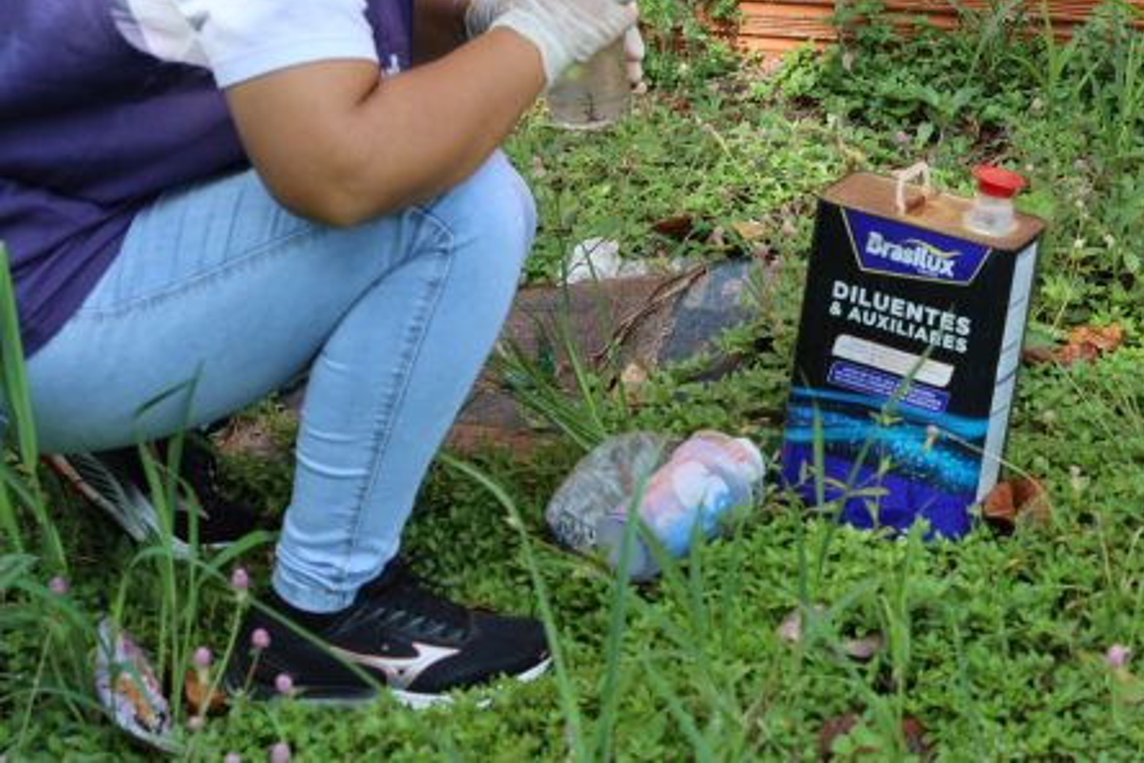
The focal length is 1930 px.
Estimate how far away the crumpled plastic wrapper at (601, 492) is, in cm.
233.2
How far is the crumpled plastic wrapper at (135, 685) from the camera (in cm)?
195.3
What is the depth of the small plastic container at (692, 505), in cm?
226.8
